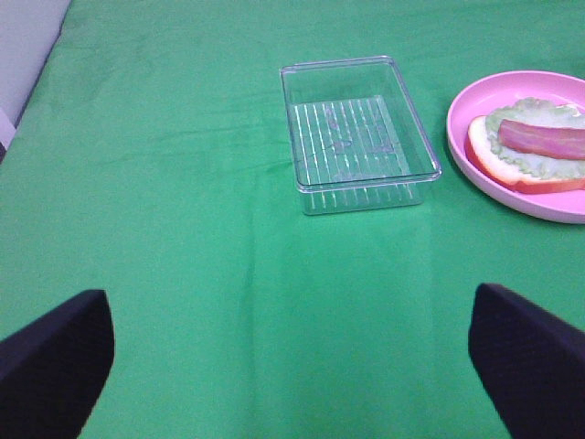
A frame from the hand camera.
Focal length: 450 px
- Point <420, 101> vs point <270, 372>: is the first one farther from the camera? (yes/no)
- Yes.
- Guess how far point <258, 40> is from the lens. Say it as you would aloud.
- Twenty-five inches.
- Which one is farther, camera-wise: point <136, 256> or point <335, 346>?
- Point <136, 256>.
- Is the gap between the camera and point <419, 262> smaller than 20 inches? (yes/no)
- Yes.
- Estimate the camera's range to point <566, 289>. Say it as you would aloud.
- Fifteen inches.
